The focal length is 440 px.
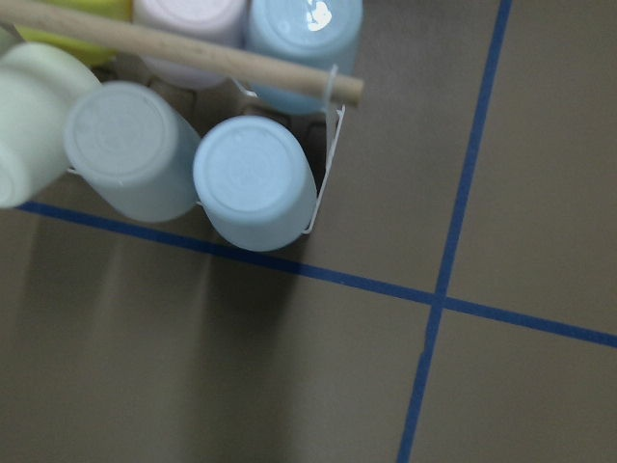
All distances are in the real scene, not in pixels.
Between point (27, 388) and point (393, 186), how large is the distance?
35.4 centimetres

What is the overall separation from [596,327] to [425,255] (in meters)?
0.153

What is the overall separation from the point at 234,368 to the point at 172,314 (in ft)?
0.229

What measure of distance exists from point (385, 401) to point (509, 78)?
294mm

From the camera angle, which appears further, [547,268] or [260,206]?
[547,268]

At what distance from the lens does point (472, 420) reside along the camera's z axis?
14.41 inches

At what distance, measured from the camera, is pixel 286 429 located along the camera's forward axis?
14.51 inches

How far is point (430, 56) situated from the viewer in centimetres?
38.5

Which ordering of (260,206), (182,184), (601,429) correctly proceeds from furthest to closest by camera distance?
(601,429), (182,184), (260,206)

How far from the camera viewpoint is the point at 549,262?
1.220 ft

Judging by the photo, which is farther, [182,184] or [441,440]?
[441,440]

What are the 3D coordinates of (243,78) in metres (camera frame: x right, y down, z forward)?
(-0.032, -0.073, 0.216)

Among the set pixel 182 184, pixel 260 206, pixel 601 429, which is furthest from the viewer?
pixel 601 429

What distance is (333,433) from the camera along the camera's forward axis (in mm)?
368

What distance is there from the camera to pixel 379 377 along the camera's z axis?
370 millimetres

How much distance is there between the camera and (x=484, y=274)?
0.372m

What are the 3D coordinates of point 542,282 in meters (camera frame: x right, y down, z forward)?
(0.195, 0.044, 0.371)

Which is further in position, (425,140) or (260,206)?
(425,140)

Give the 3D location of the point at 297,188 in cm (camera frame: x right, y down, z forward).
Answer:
(-0.6, -2.1, 23.1)

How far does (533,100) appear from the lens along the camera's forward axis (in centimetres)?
38.1

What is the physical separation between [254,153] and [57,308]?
26.1 cm

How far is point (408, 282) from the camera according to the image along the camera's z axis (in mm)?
373

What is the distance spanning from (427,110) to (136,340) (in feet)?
1.037
